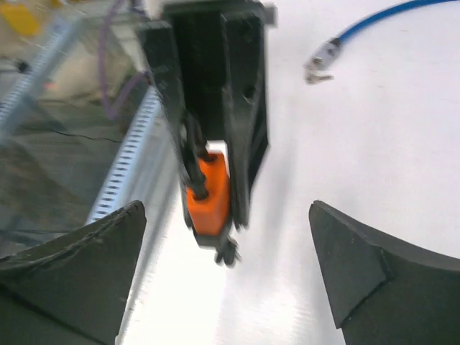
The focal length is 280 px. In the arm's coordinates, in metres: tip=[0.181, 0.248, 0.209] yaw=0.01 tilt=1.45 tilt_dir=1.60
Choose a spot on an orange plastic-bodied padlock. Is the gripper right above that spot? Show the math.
Orange plastic-bodied padlock: at (208, 212)
Where the gripper would land: (229, 209)
Error right in the image ≈ -0.008 m
Error up in the image ≈ -0.006 m
Image right, in the arm's axes = (cos(yaw), sin(yaw)) = (cos(0.01), sin(0.01)) = (1.000, 0.010)
Image up, in the arm's axes = (-sin(yaw), cos(yaw)) = (-0.010, 1.000)
Move = error right * image right + error up * image up = -0.008 * (1.000, 0.010) + (-0.006) * (-0.010, 1.000) = (-0.008, -0.006) m
Goal = tip + move = (0.181, 0.248) + (-0.008, -0.006) = (0.173, 0.242) m
Length of the move = sqrt((-0.008)^2 + (-0.006)^2) = 0.010 m
Lined up (within 0.02 m)? 0.010 < 0.02, so yes
